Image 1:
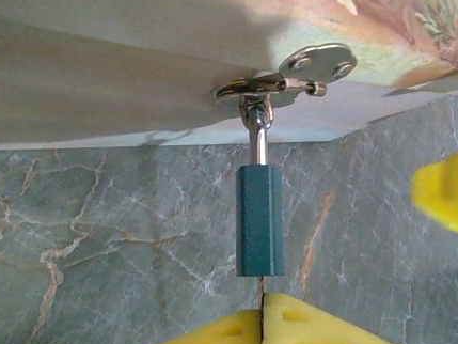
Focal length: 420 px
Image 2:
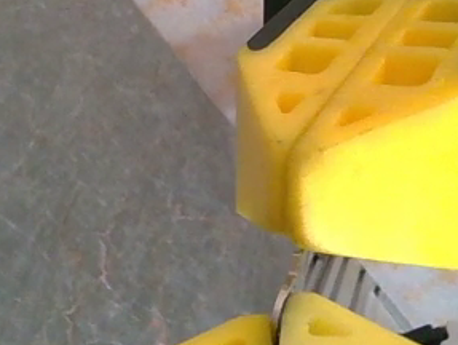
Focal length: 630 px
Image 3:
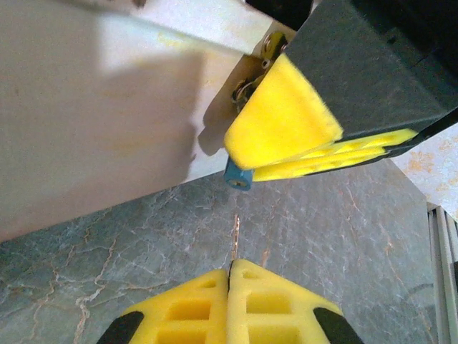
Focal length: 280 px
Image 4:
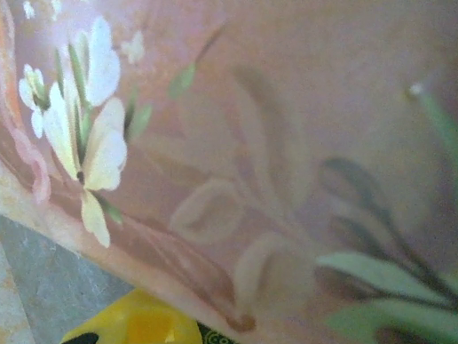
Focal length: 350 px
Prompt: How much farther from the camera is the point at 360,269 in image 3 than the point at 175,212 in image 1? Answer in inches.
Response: 5.3

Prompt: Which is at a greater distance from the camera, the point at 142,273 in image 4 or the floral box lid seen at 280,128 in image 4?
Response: point at 142,273 in image 4

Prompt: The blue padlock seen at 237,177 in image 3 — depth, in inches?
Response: 4.3

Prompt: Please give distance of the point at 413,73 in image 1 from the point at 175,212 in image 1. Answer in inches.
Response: 3.5

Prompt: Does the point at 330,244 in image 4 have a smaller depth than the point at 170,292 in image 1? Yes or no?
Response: yes

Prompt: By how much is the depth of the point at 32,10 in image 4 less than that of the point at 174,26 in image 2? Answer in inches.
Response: 28.4

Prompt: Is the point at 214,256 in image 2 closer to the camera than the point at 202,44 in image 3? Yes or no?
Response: no

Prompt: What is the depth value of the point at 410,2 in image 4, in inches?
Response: 1.4

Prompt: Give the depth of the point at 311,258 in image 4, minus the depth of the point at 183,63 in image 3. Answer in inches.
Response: -1.7

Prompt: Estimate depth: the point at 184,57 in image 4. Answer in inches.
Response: 2.0

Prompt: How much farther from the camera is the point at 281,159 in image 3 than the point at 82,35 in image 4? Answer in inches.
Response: 1.4

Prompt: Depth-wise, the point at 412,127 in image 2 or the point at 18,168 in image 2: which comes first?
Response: point at 412,127 in image 2

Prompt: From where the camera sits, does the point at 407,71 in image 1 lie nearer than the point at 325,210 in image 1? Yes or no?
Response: yes

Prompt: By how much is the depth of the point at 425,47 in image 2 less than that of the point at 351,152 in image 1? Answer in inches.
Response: 4.9

